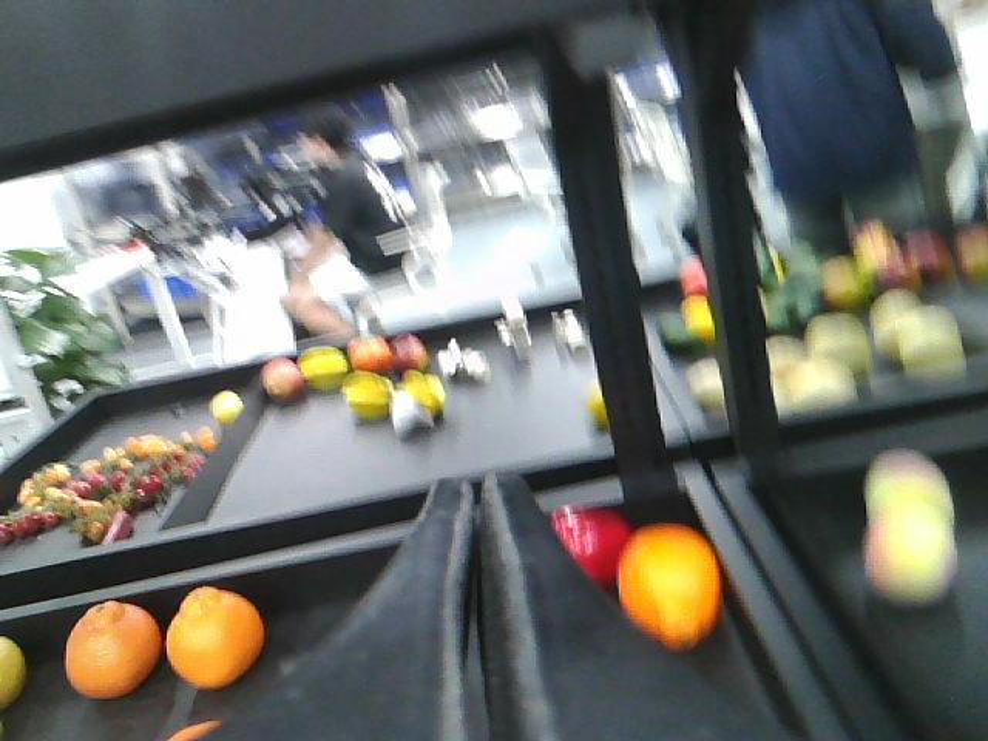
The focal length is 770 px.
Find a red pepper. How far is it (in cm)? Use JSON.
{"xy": [590, 534], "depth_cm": 79.3}
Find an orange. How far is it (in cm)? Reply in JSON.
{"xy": [667, 581], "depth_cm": 68.5}
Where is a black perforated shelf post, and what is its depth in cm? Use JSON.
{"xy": [610, 263], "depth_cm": 78.6}
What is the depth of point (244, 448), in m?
1.372
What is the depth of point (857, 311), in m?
1.301
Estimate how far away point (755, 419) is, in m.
0.686
